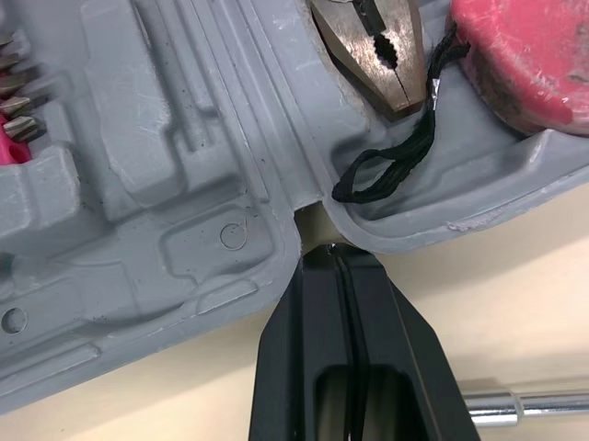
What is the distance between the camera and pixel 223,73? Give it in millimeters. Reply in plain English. Pixel 223,73 sits about 97 mm away.
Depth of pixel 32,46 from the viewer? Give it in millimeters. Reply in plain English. Roughly 116 mm.
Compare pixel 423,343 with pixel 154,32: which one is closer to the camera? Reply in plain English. pixel 423,343
